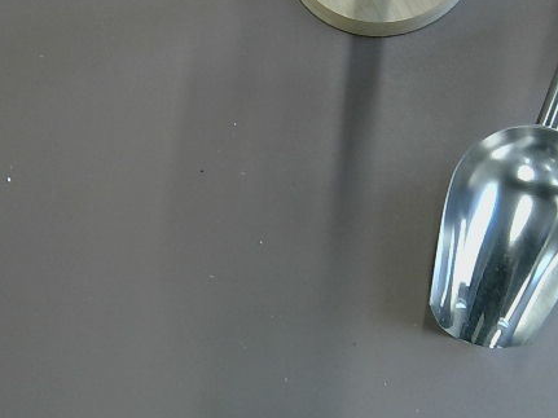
distance camera the spot at pixel column 383, row 18
(A) 69 centimeters
(B) 45 centimeters

(B)

At what distance from the camera does the spot at pixel column 219, row 167 appear?
(A) 73 centimeters
(B) 45 centimeters

(B)

Camera-to-spot at pixel column 487, row 172 range?
(A) 22 centimeters
(B) 39 centimeters

(B)

How far is the spot at pixel column 140, row 365 from where the picture was taken?
(A) 60 centimeters
(B) 123 centimeters
(C) 86 centimeters
(D) 42 centimeters

(D)

